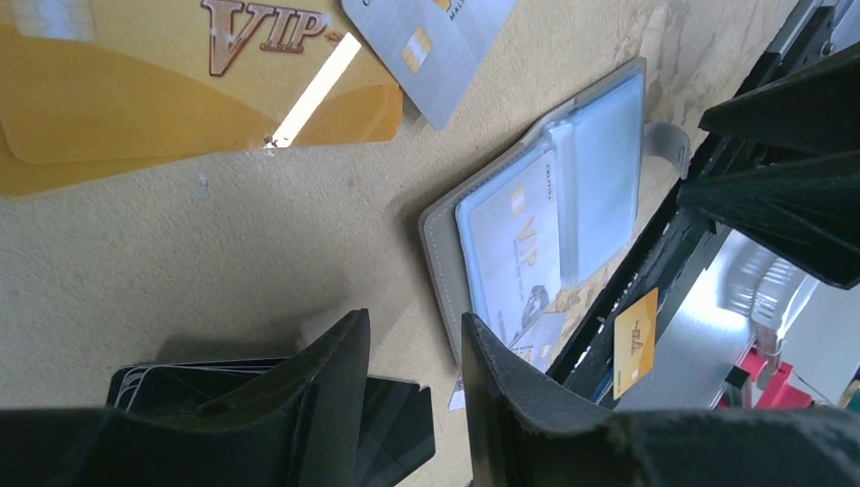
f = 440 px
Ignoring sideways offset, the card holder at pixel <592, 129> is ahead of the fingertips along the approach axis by 3.6 inches.
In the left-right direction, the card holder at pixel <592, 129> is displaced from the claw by 3.1 inches right.
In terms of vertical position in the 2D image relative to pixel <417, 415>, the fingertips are further up.
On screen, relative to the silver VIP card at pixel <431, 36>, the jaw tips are lower.
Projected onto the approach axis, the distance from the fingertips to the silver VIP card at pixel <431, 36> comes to 2.0 inches.
